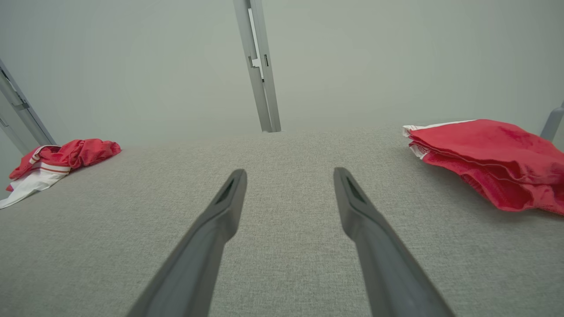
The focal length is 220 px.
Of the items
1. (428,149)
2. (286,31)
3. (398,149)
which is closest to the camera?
(428,149)

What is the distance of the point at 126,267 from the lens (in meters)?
0.226

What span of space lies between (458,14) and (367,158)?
1.911ft

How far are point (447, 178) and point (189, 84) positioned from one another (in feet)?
2.584

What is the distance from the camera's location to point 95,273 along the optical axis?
22.5 centimetres

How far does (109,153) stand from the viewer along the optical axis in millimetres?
491

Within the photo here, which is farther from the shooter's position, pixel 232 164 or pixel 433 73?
pixel 433 73

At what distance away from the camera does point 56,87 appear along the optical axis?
82.5 centimetres

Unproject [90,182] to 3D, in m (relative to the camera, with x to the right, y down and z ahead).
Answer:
(-0.355, 0.046, 0.394)

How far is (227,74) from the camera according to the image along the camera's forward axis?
29.01 inches

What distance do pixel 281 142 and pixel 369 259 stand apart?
36.1 centimetres

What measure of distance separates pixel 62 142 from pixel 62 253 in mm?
1042

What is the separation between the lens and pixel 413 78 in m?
0.663

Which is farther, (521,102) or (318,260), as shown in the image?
(521,102)

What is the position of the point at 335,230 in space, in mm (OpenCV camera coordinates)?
(57, 76, 226)

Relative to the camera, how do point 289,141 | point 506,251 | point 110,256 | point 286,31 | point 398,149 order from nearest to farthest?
point 506,251
point 110,256
point 398,149
point 289,141
point 286,31

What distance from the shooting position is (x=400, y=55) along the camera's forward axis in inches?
24.97

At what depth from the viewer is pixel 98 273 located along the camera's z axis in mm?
224

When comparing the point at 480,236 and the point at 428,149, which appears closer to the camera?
the point at 480,236

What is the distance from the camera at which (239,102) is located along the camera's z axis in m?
0.784

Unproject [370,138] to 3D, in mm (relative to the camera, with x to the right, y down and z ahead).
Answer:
(160, -36, 389)

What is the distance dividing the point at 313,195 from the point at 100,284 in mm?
248

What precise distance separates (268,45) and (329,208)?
1.920 ft
